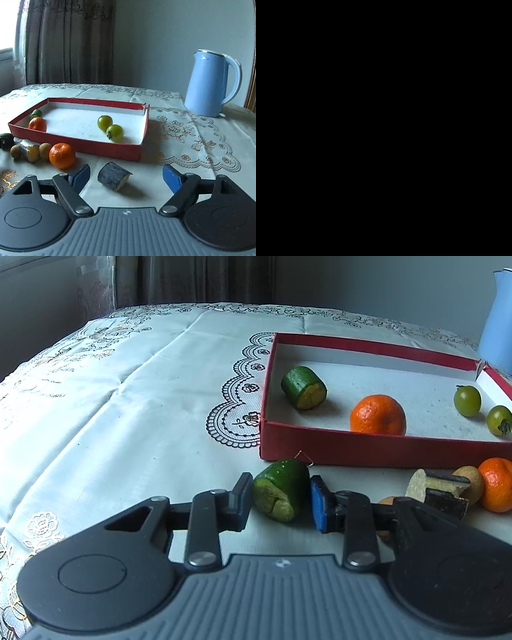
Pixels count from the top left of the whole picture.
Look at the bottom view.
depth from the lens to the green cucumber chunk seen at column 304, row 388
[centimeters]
~22.9 cm
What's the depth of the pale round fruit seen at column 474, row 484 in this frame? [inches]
~5.8 in
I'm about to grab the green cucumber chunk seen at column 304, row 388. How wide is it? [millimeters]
~33 mm
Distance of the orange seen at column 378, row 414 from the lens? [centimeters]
~18.3 cm
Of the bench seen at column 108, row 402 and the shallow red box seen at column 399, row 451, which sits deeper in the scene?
the bench
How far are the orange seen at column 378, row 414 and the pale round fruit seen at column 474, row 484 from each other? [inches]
~3.4 in
